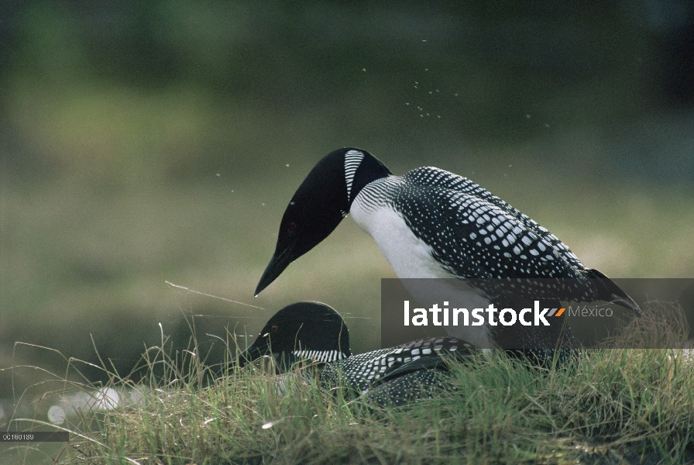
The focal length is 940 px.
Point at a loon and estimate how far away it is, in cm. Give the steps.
Pixel: (444, 240)
Edge pixels: (298, 191), (639, 311)
Apparent size = √((639 − 298)² + (311 − 191)²) = 361 px
Physical size ≈ 51.0 cm
Depth = focal length × physical size ÷ apparent size = 940 × 51.0 ÷ 361 = 132.8 cm
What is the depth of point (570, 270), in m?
1.310
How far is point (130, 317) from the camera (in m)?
1.803
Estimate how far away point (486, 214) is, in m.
1.317
